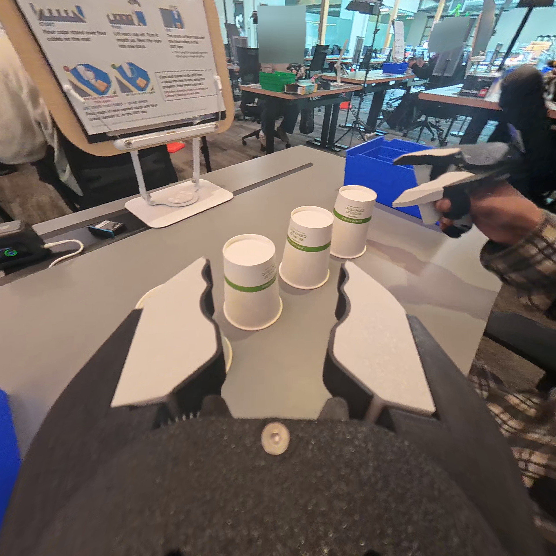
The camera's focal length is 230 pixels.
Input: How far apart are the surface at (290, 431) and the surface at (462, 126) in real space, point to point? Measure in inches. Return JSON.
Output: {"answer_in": 226.9}
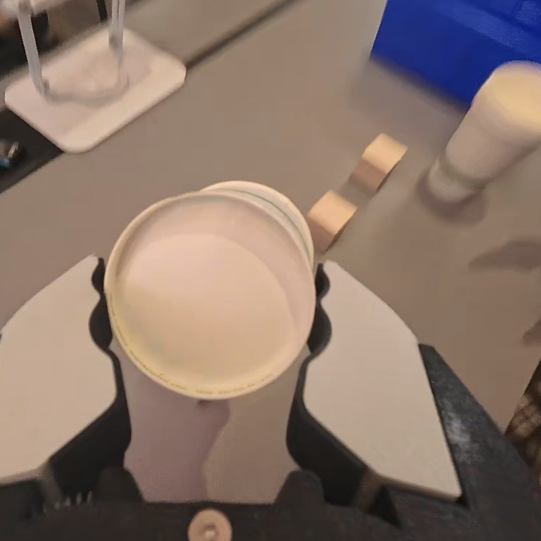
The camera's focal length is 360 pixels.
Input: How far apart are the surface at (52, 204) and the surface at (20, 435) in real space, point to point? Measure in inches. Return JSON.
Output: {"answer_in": 16.6}
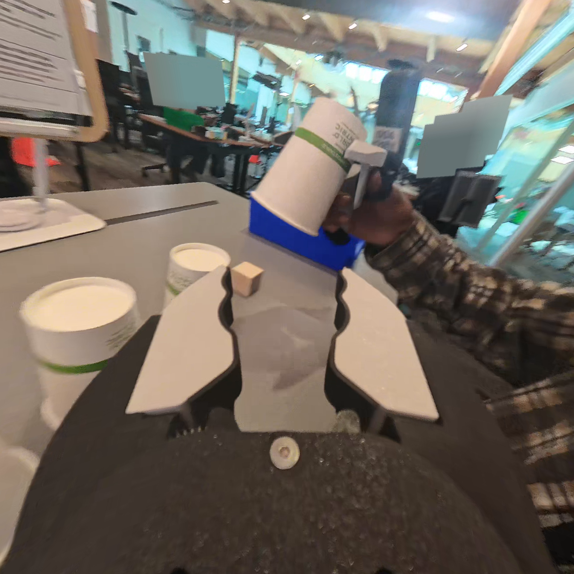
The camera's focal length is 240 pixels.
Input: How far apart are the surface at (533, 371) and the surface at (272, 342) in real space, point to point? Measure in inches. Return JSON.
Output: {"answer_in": 15.5}
